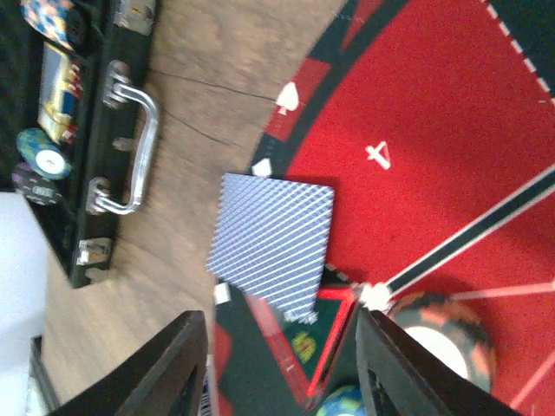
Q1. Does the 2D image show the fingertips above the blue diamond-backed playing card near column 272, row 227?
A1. no

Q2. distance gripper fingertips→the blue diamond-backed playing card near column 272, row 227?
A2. 0.083 m

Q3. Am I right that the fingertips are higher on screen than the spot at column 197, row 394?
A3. yes

